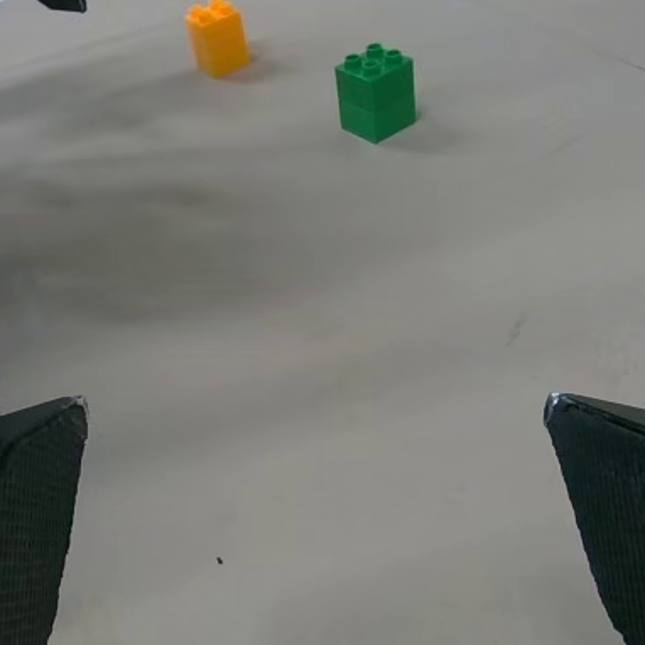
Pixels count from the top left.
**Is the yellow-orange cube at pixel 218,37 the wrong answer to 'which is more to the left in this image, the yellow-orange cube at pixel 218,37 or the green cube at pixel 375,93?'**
no

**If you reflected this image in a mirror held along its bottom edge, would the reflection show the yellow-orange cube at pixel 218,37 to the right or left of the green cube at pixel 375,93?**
left

